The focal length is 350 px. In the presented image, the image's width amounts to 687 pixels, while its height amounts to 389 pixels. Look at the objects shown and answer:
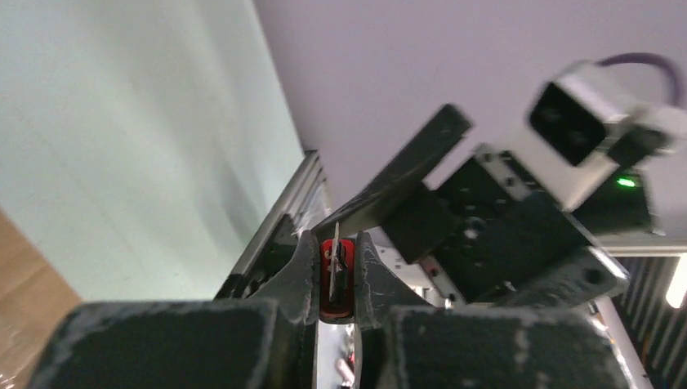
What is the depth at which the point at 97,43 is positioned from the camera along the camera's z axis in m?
0.328

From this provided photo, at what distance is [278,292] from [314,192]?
2.317 feet

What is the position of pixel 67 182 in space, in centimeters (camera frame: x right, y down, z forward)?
(-23.4, -1.0, 29.5)

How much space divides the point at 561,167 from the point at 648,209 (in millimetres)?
89

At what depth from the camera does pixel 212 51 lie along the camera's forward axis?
490 mm

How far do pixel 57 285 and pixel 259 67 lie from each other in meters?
0.504

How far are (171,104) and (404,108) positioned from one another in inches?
17.71

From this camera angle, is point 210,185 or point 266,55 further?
point 266,55

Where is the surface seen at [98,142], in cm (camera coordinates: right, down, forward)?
(-22.7, -4.8, 32.3)

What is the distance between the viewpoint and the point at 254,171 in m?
0.571

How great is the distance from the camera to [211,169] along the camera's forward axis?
1.548ft

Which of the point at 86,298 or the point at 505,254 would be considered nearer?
the point at 505,254

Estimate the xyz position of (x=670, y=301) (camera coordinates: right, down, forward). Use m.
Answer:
(2.973, 0.978, 3.157)

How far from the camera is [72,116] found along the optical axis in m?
0.303

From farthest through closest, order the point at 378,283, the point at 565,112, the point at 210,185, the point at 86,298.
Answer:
the point at 210,185
the point at 86,298
the point at 565,112
the point at 378,283

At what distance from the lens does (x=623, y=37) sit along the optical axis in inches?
21.62

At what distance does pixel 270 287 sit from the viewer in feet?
0.284

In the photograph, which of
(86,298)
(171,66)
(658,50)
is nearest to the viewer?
(86,298)

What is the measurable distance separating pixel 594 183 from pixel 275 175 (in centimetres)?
51.7

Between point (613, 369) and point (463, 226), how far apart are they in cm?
18.6

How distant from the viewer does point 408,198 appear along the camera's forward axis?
229mm

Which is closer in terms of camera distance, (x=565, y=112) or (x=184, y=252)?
(x=565, y=112)

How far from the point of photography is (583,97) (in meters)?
0.165
